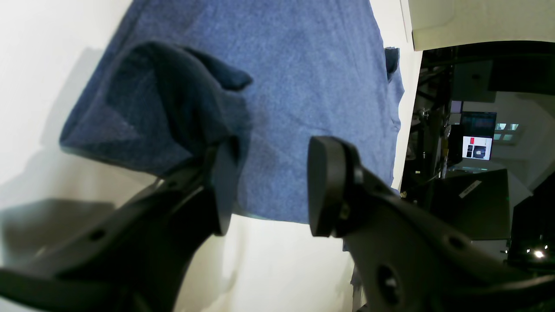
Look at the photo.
the spot at 330,74 minus the spot at 30,160 depth: 21.7 cm.
the spot at 337,120 distance to camera: 35.7 cm.
closest between the spot at 424,132 and the spot at 114,183: The spot at 114,183.
camera-to-spot at 48,220 distance: 11.5 cm.
the spot at 169,118 depth: 14.1 cm.
3D dist the spot at 114,183 to the spot at 169,118: 4.9 cm.
